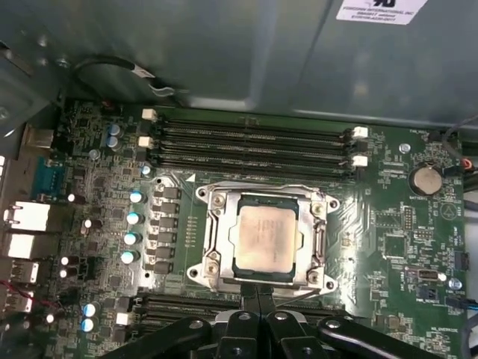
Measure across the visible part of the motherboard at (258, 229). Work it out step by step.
True size ≈ 28.1 cm
Opposite edges: (68, 229), (463, 229)
Apparent size = 463 - 68 = 395 px
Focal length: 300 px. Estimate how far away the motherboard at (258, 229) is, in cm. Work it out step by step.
Depth = focal length × true size / apparent size = 300 × 28.1 / 395 = 21.3 cm
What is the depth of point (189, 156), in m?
0.216
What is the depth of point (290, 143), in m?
0.216
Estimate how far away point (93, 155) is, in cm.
21.4
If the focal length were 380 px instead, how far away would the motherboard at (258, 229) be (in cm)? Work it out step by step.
Depth = focal length × true size / apparent size = 380 × 28.1 / 395 = 27.0 cm
